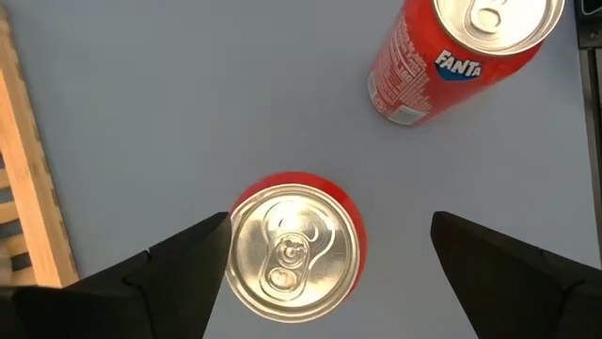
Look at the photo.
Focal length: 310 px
From the camera's view, can you rule out the shiny metal can seen at (299,240) being to the left of the red can seen at (461,42)?
Answer: no
A sideways reach starts at the red can seen at (461,42) and ends at the shiny metal can seen at (299,240). Which image direction is that, left or right?
Answer: left
